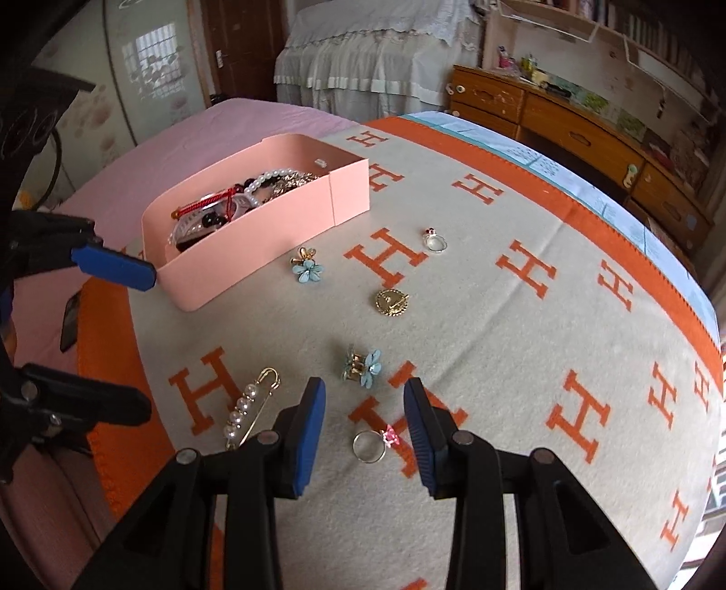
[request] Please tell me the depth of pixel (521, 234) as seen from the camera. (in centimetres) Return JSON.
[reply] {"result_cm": 21.0}
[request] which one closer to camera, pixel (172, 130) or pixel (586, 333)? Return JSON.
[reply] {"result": "pixel (586, 333)"}
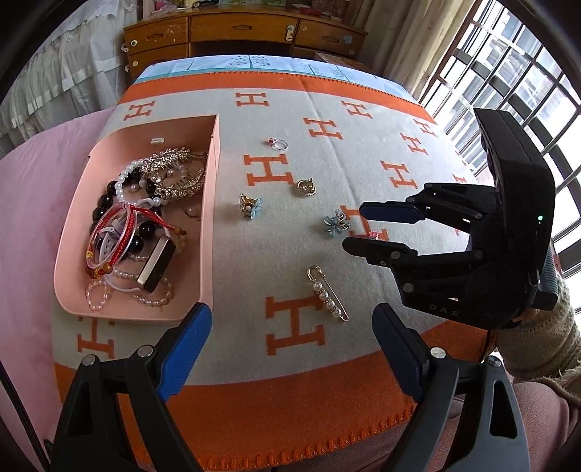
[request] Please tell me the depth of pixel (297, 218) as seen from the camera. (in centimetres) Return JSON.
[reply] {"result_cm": 20.0}
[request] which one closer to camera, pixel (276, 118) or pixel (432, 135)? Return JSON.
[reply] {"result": "pixel (276, 118)"}
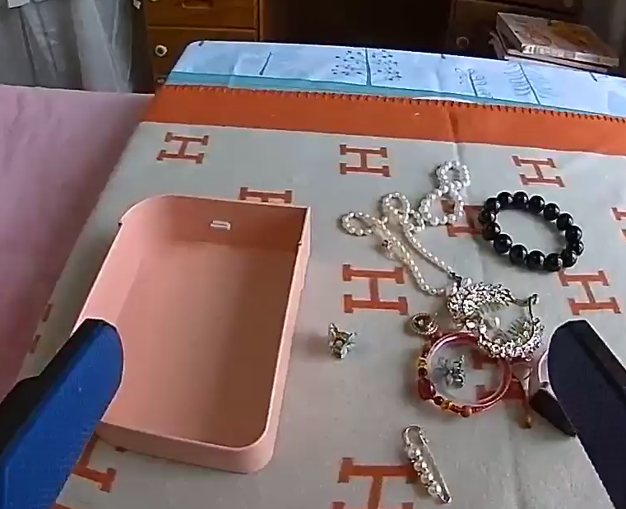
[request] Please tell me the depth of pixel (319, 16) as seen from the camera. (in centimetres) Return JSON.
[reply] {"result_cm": 135.8}
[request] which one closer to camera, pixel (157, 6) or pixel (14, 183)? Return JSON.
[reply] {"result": "pixel (14, 183)"}
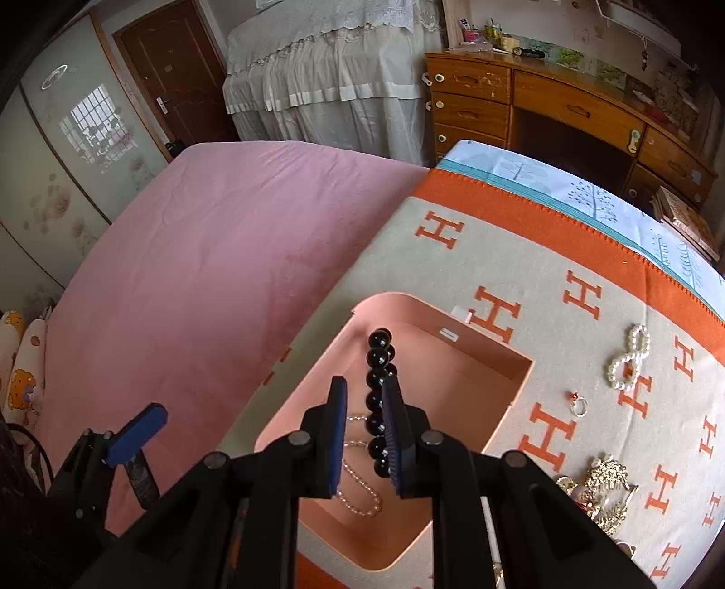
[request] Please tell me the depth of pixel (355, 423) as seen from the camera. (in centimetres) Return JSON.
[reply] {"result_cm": 20.7}
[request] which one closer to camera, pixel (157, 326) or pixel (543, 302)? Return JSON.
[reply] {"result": "pixel (543, 302)"}
